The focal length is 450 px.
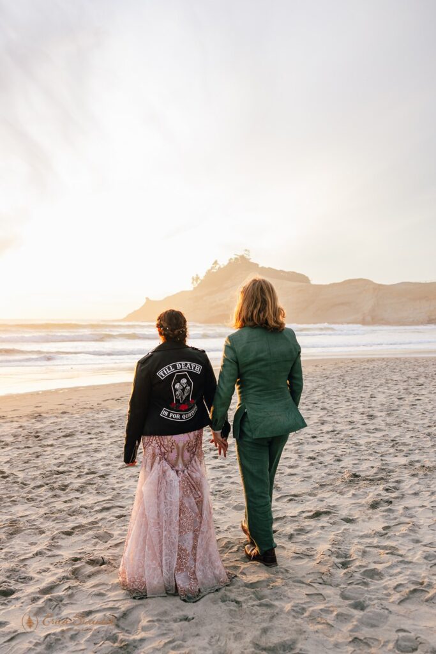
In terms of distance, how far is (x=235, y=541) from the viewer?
3.78 meters

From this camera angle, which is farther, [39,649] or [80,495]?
[80,495]

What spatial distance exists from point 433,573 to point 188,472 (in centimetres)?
190

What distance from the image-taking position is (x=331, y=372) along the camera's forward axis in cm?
1412

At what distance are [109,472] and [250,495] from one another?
9.04 ft

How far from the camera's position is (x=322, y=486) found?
4.86 metres

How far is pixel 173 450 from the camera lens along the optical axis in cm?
299

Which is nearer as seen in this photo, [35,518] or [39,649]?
[39,649]

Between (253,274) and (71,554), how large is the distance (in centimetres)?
274

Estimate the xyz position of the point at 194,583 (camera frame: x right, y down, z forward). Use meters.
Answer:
(-0.16, 1.70, 2.98)

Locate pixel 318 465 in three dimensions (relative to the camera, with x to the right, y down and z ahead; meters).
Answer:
(1.24, 1.70, 5.54)

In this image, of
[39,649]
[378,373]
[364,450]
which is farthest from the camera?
[378,373]

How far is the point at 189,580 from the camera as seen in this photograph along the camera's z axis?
298 centimetres

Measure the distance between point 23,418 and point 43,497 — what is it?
157 inches

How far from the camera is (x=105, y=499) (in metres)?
4.70

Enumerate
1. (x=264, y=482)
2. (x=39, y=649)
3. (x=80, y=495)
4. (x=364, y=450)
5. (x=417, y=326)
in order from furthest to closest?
(x=417, y=326) → (x=364, y=450) → (x=80, y=495) → (x=264, y=482) → (x=39, y=649)

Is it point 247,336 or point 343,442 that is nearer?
point 247,336

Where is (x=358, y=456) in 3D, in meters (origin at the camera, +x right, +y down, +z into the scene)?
(1.80, 1.66, 5.79)

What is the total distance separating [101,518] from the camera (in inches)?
168

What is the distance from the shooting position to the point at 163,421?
9.73ft

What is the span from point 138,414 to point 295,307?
233 ft

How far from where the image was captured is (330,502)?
4.47 m

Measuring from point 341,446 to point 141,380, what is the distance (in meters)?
4.21
